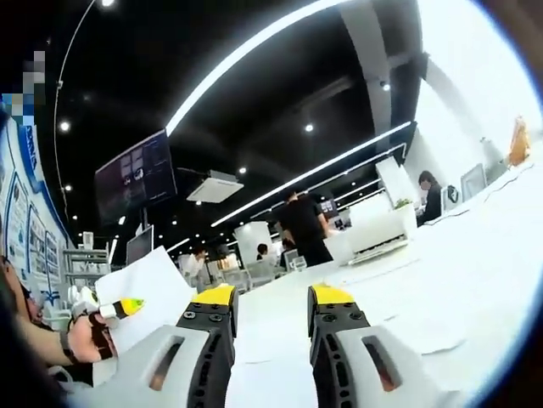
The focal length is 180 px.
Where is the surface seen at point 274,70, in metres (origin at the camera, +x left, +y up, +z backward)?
(-0.034, 1.765, -1.823)

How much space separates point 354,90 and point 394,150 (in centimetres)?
340.4

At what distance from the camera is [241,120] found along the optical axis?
8.202 ft

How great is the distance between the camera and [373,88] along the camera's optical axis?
2191 mm

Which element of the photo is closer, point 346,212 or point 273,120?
point 273,120

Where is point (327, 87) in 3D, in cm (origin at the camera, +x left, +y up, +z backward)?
(-86.8, 183.7, -223.0)

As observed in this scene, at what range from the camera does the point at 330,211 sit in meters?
3.276

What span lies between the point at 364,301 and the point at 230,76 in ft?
7.998

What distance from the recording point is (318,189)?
5590 mm

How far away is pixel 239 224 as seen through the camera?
6.084 meters

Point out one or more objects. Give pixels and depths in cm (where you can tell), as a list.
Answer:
- dark monitor (140, 174): 69.3 cm
- white table (484, 246)

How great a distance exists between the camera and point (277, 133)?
298.8 centimetres

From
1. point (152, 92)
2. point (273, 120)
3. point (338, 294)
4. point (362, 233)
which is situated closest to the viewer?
point (338, 294)

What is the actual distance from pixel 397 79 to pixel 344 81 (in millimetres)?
1185

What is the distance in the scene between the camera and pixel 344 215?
5.362 m

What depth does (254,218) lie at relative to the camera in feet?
19.831

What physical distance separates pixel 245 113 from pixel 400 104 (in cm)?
329.4

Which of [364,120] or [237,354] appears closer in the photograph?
[237,354]
